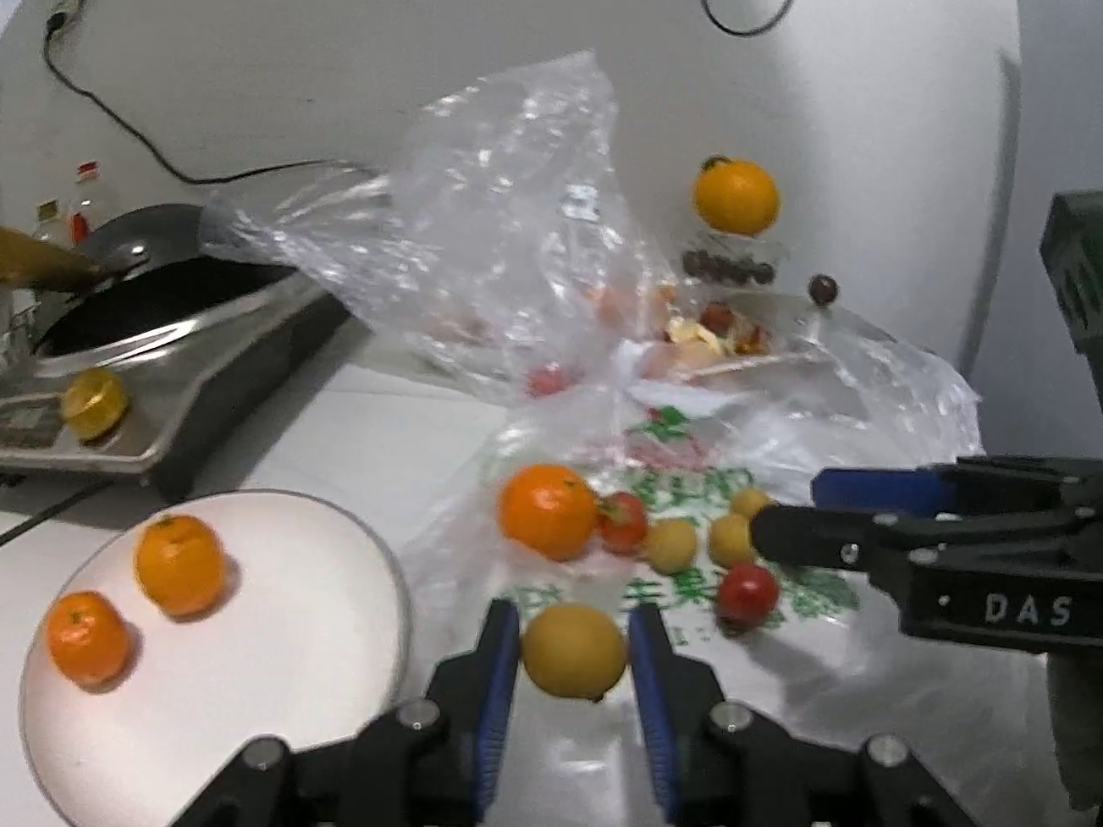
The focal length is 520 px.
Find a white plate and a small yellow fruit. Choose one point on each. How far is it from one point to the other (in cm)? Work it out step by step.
White plate: pixel (302, 550), depth: about 20.6 cm
Small yellow fruit: pixel (574, 650), depth: about 11.3 cm
Offset across the image: about 11.9 cm
Depth offset = 20.6 - 11.3 = 9.3 cm
Total distance = sqrt(offset across the image^2 + depth offset^2) = sqrt(11.9^2 + 9.3^2) = 15.1 cm
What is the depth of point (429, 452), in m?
0.315
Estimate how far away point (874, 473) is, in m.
0.172
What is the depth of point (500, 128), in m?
0.287
